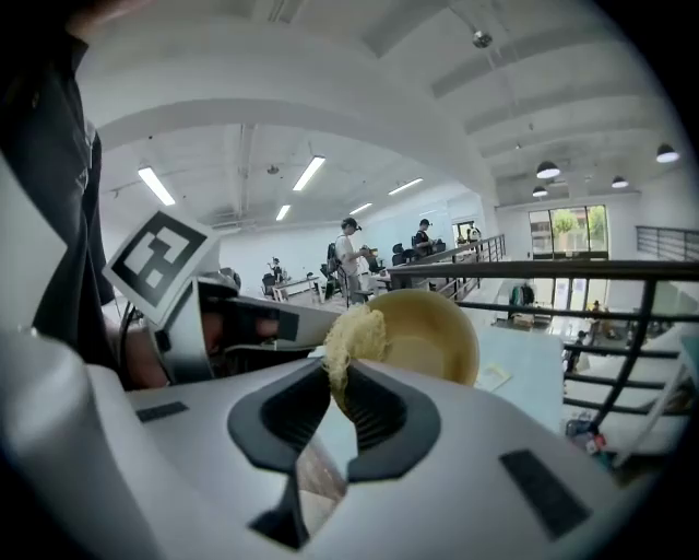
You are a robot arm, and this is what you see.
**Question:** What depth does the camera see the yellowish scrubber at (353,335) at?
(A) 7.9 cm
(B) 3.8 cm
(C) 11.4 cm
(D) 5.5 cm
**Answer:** C

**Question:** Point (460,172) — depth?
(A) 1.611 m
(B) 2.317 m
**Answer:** B

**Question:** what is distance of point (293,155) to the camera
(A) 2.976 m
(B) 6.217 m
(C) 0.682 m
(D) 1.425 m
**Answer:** A

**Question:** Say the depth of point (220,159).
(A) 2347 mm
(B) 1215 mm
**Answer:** A

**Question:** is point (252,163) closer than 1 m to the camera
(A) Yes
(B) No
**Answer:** B

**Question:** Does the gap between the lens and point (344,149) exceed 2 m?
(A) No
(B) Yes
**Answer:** B

